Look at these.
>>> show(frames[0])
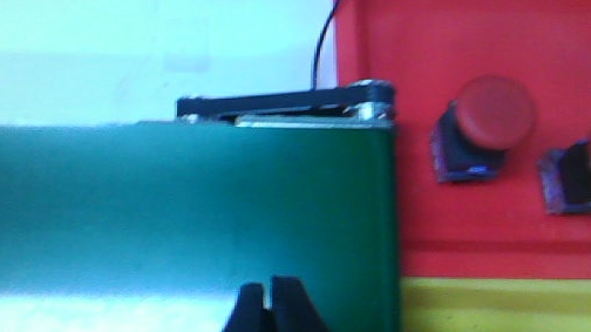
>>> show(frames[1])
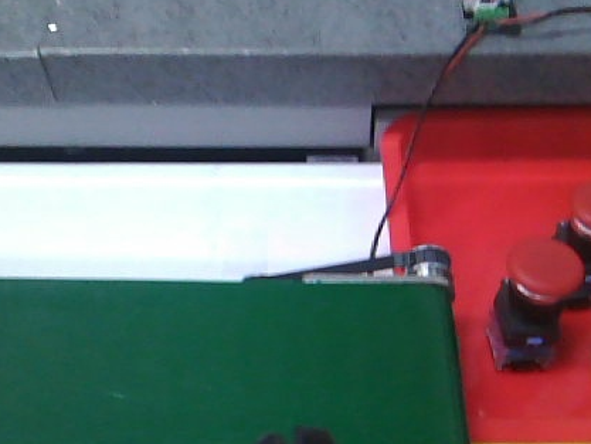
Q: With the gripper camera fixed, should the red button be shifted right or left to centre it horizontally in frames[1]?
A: left
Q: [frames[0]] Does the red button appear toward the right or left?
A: right
